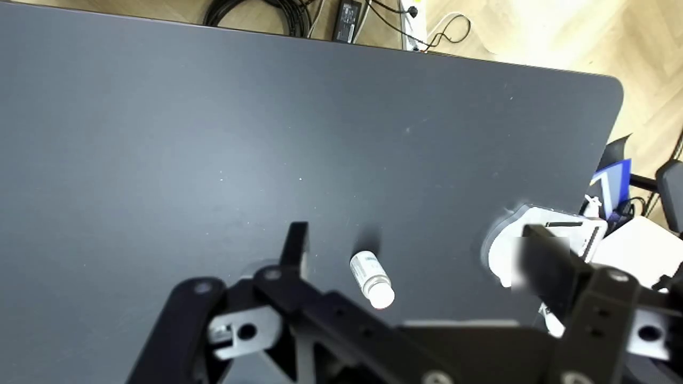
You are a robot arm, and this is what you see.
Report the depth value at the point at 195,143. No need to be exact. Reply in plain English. Somewhere near 0.56 metres.
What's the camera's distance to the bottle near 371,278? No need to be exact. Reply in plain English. 0.65 metres, roughly.
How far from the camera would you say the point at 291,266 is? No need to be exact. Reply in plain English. 0.12 metres from the camera.
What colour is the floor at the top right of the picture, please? Light wood brown
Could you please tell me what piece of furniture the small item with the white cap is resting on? A dark grey table
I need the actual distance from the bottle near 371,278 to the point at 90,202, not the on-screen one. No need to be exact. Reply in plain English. Best guess: 0.43 metres.
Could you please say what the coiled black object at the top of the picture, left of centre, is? It is a coiled black cable.
